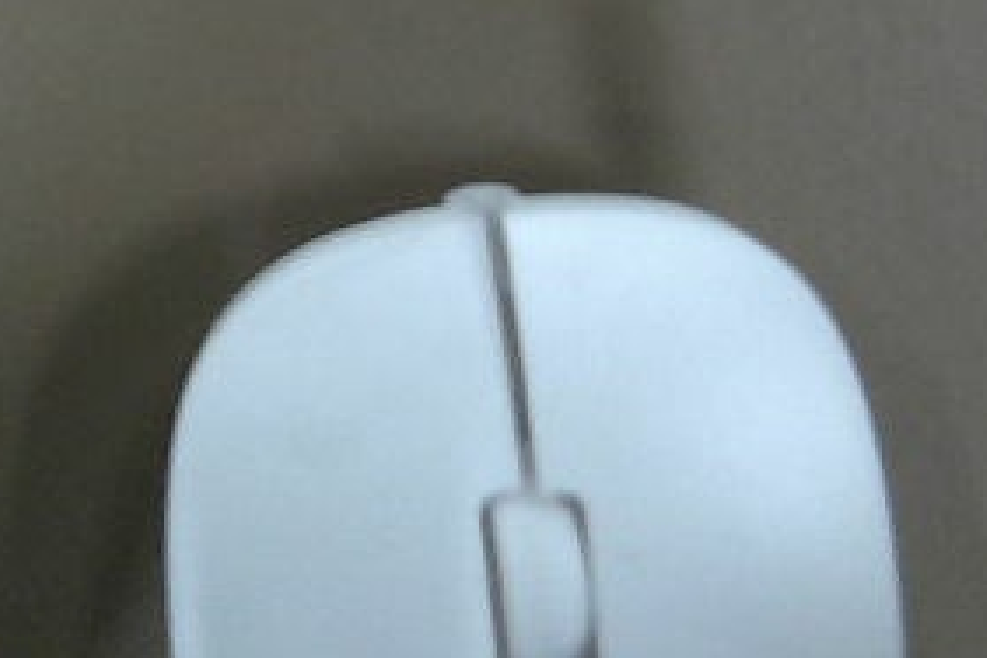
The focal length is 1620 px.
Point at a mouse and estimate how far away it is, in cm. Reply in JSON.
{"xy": [533, 589], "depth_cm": 12.6}
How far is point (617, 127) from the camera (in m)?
0.14
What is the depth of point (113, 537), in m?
0.15
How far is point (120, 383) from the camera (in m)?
0.14
